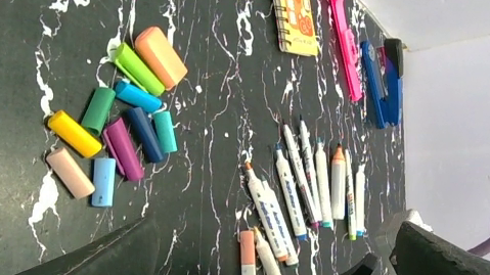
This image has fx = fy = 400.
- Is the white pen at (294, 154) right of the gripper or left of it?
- right
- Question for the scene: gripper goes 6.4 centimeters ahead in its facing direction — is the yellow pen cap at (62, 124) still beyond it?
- Yep.
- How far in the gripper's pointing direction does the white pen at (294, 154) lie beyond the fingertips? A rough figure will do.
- About 0.23 meters, forward only.
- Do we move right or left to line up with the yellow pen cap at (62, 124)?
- Left, judging by the image.
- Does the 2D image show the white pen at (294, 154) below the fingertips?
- Nope.
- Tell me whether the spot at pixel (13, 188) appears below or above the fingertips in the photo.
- The spot at pixel (13, 188) appears above the fingertips in the photo.
